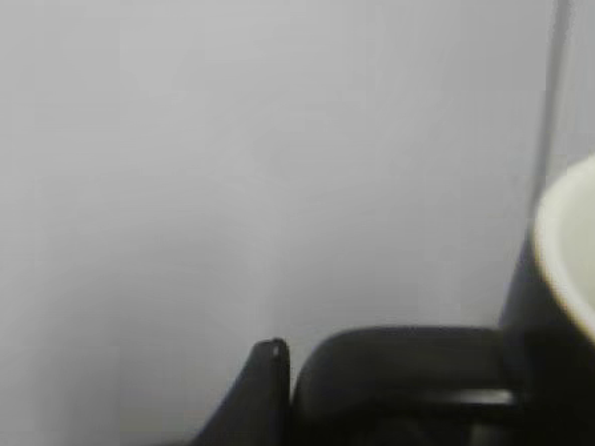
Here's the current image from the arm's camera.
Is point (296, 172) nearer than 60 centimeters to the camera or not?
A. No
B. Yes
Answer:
B
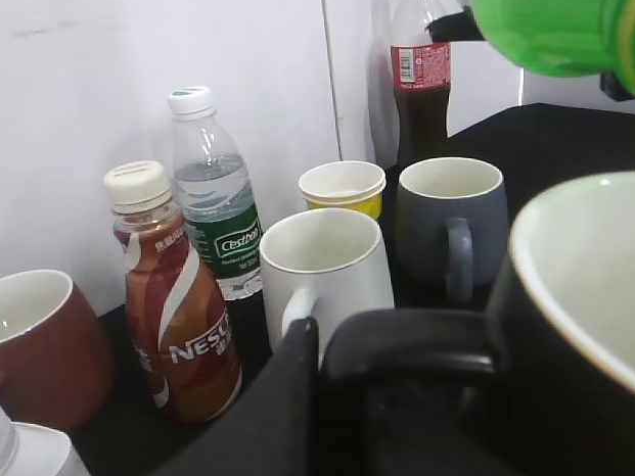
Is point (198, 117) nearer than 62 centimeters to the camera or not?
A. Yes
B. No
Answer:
A
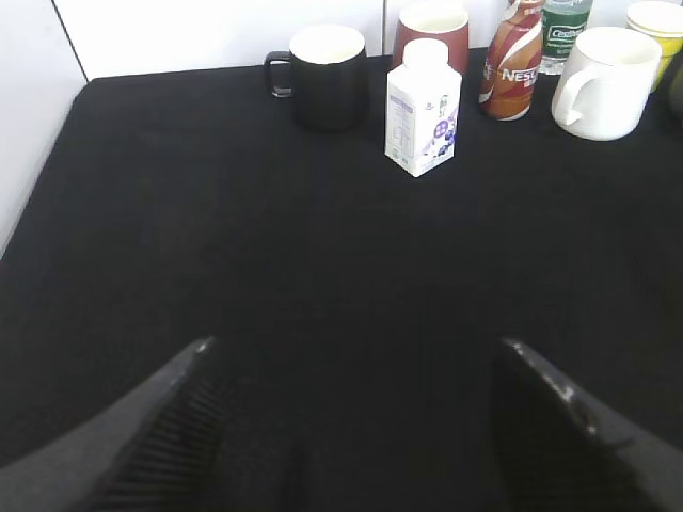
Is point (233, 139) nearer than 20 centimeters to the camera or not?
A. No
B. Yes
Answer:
A
